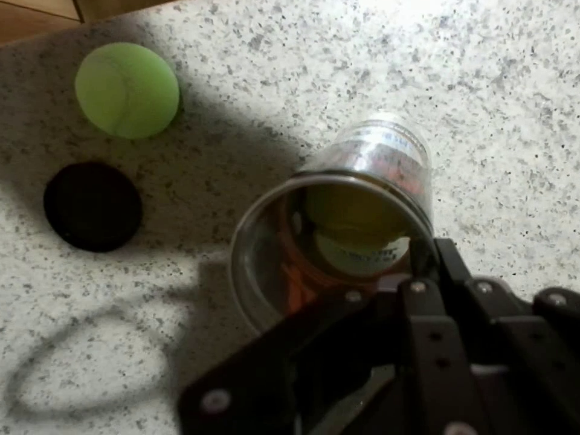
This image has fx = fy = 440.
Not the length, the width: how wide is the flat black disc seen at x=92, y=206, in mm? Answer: 76 mm
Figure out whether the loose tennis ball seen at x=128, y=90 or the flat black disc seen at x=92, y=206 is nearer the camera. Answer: the loose tennis ball
